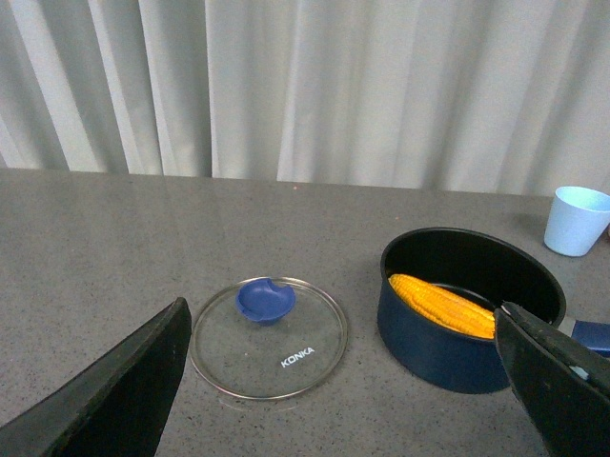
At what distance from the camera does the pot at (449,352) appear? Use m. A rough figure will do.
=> about 0.32 meters
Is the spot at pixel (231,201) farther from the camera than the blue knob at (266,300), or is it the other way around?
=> the spot at pixel (231,201)
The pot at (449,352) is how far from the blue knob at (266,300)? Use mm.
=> about 180 millimeters
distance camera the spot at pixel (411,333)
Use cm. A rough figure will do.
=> about 34 centimeters
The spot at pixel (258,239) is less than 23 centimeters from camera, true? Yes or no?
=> no
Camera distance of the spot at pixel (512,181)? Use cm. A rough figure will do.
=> about 73 centimeters
